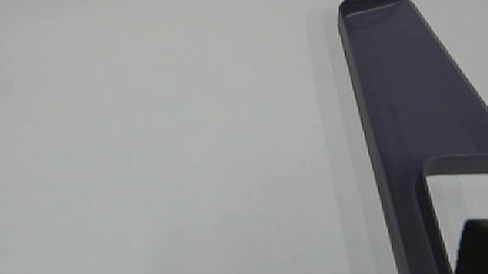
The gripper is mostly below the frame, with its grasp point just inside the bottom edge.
Find: distance between gripper tips and the dustpan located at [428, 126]. -> 37.6 centimetres
